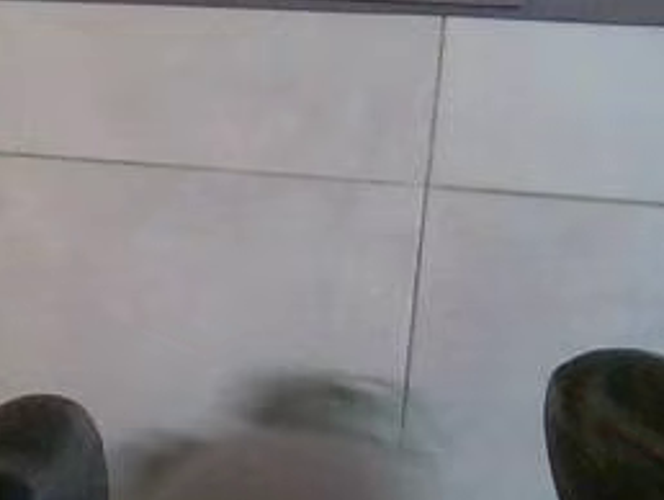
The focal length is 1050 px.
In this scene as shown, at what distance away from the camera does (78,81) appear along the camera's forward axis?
59.3 cm

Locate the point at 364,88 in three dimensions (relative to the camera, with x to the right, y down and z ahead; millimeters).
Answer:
(16, -90, 591)

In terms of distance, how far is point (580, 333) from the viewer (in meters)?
0.585

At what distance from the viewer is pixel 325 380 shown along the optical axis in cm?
58.6

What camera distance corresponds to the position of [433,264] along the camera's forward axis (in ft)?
1.930

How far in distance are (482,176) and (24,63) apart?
0.889ft

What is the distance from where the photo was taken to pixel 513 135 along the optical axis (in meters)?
0.587

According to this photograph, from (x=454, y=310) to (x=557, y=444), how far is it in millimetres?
486

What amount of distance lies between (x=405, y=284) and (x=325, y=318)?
4.9 cm

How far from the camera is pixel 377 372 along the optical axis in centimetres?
58.6

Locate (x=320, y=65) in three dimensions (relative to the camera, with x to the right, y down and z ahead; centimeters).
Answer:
(-0.9, -10.4, 59.1)

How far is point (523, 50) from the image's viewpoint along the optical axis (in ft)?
1.924

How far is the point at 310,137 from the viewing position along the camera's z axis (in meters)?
0.591

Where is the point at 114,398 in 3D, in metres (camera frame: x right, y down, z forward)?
(-0.128, 0.086, 0.588)

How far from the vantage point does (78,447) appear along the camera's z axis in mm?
82
